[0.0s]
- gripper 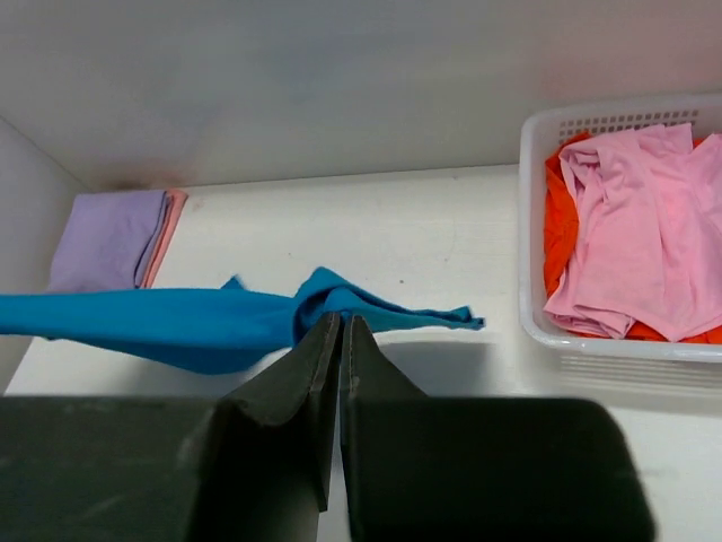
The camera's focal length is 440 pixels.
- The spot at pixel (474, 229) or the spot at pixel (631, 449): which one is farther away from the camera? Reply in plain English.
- Out of the spot at pixel (474, 229) and the spot at pixel (631, 449), the one further from the camera is the spot at pixel (474, 229).
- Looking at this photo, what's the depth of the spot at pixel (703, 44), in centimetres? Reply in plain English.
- In this image, the depth of the spot at pixel (703, 44) is roughly 51 centimetres.
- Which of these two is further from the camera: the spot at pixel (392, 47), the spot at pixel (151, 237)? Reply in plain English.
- Of the spot at pixel (392, 47) and the spot at pixel (151, 237), the one with the larger depth is the spot at pixel (151, 237).
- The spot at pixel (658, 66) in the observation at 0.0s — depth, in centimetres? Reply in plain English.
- From where the picture was taken, the spot at pixel (658, 66) in the observation at 0.0s is about 53 centimetres away.
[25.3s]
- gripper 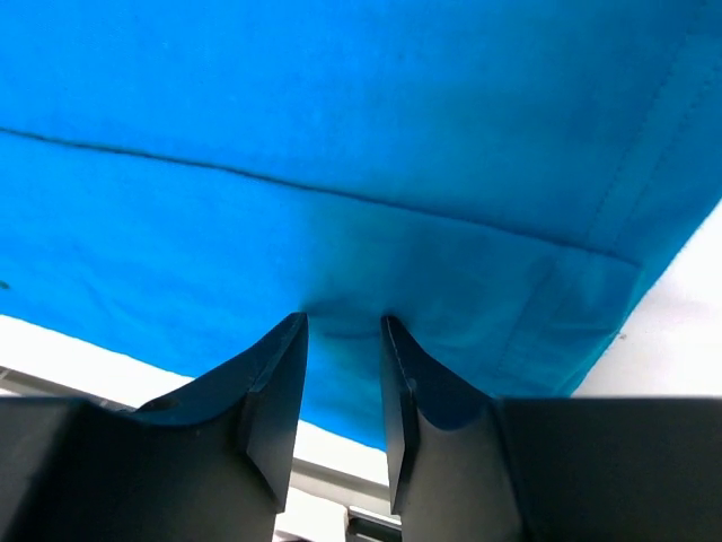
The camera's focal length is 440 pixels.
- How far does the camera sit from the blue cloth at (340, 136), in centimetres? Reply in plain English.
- The picture puts the blue cloth at (340, 136) at a depth of 11 centimetres.
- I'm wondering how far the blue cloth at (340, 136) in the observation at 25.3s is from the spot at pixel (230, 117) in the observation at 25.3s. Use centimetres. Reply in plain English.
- The blue cloth at (340, 136) in the observation at 25.3s lies at a distance from the spot at pixel (230, 117) in the observation at 25.3s of about 3 centimetres.
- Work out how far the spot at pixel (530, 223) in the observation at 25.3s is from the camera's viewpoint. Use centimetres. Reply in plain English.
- The z-distance from the camera to the spot at pixel (530, 223) in the observation at 25.3s is 11 centimetres.
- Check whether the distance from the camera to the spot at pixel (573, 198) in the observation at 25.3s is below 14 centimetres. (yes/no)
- yes
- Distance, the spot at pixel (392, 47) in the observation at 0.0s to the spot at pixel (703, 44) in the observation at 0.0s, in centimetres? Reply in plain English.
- As the crow flies, the spot at pixel (392, 47) in the observation at 0.0s to the spot at pixel (703, 44) in the observation at 0.0s is 36 centimetres.
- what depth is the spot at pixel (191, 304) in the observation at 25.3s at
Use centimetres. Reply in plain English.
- The spot at pixel (191, 304) in the observation at 25.3s has a depth from the camera of 17 centimetres.
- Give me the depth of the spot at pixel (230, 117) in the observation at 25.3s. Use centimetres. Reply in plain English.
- The range from the camera to the spot at pixel (230, 117) in the observation at 25.3s is 12 centimetres.
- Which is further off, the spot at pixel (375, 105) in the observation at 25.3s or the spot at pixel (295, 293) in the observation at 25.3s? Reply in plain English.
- Between the spot at pixel (375, 105) in the observation at 25.3s and the spot at pixel (295, 293) in the observation at 25.3s, the one lying at greater depth is the spot at pixel (295, 293) in the observation at 25.3s.
